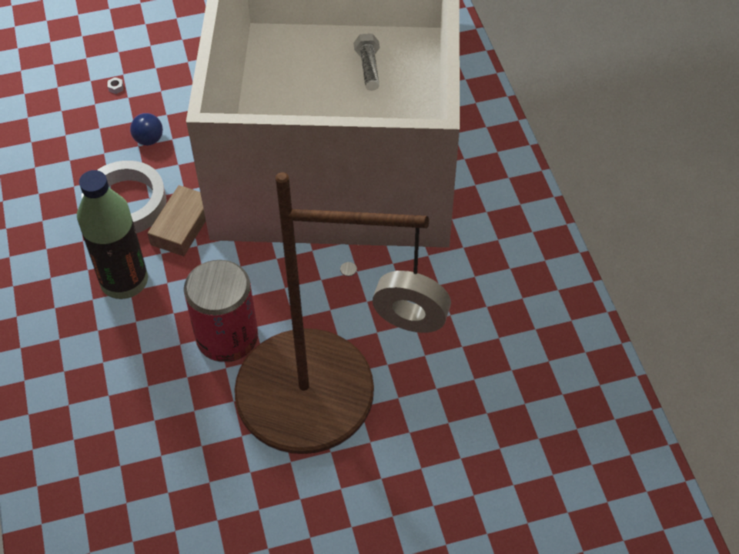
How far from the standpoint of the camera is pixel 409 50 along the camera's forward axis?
1.645 meters

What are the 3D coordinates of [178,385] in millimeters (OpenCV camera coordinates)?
(-221, 125, 1344)

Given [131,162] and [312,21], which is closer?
[131,162]

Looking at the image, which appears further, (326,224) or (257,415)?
(326,224)

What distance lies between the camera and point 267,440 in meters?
1.290

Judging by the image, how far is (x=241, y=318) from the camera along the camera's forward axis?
4.264 ft

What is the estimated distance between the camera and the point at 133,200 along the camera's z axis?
4.916 ft

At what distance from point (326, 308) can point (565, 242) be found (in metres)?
0.312

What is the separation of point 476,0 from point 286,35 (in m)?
1.235

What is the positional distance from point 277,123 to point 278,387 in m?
0.298

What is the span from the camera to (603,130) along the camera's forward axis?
255.8 cm

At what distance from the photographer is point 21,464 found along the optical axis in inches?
50.74

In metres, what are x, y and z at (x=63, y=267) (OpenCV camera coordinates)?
(-0.378, -0.012, 1.439)

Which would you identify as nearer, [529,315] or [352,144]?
[352,144]

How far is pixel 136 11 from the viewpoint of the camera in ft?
5.569

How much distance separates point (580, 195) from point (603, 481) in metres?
1.259

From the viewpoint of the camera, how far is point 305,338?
1.362 meters
